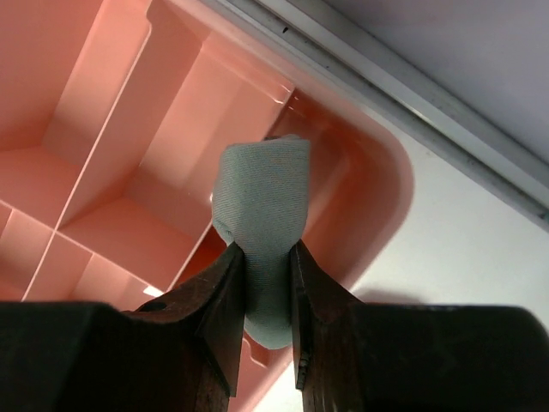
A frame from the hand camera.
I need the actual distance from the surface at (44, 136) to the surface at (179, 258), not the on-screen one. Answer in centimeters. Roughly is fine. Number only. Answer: 12
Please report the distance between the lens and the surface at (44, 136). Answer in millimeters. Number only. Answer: 207
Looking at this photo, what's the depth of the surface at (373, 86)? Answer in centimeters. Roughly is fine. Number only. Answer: 21
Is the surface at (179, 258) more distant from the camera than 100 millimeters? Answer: yes
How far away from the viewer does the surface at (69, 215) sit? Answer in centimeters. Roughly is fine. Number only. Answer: 16
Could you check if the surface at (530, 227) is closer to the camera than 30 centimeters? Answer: yes
